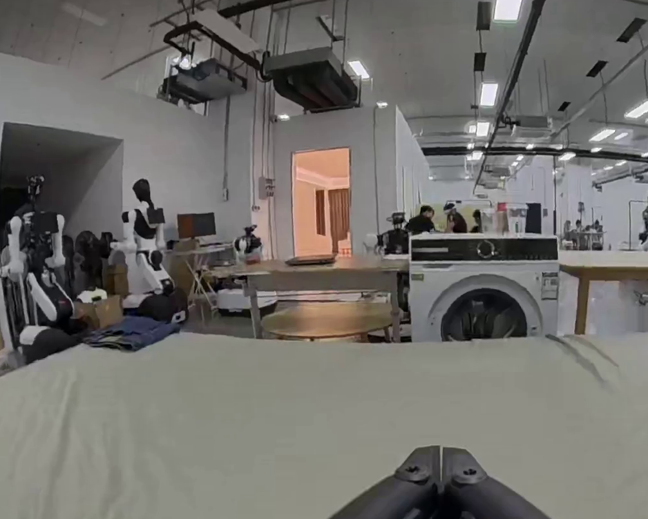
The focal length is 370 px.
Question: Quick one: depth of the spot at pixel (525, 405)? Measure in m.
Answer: ~0.509 metres.

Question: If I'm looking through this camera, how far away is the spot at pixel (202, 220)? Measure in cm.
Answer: ~570.5 centimetres.

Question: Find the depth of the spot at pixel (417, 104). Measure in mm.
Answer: ~8328 millimetres.

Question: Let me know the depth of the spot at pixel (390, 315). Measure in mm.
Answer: ~1860 millimetres.

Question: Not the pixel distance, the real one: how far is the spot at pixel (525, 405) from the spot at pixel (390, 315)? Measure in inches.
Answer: ~53.2 inches.

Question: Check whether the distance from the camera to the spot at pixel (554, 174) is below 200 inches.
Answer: No.

